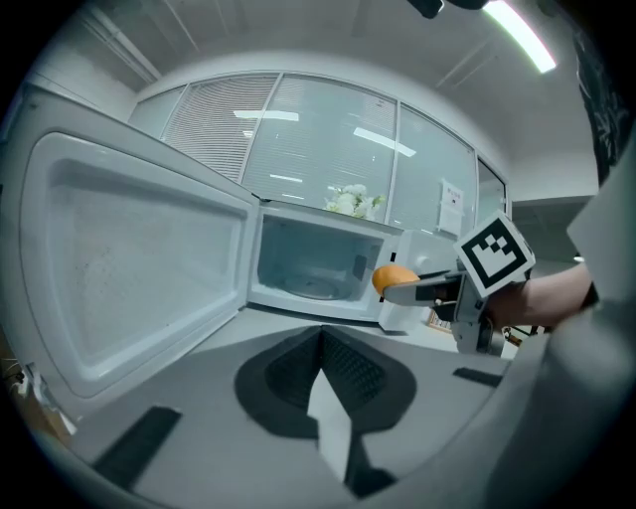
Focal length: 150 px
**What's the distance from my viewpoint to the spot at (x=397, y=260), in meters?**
0.323 meters

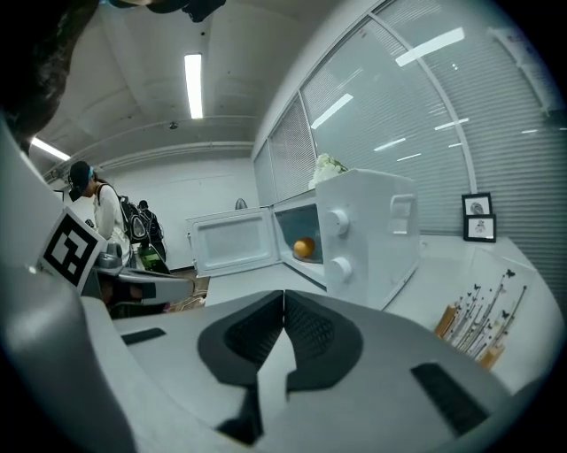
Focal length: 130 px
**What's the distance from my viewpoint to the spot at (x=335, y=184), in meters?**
0.190 meters

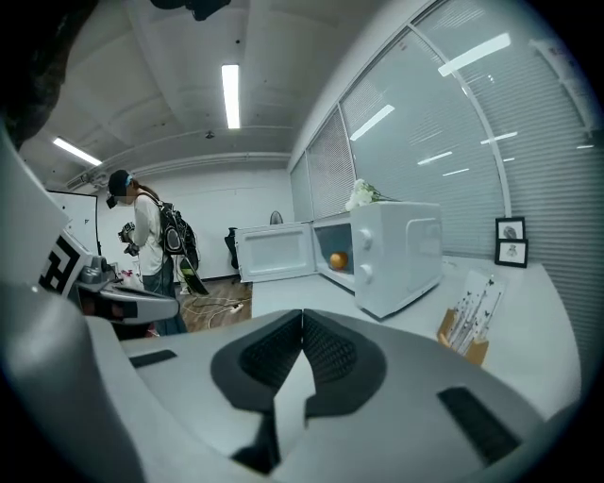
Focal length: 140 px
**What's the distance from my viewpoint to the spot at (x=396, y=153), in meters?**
0.810 meters

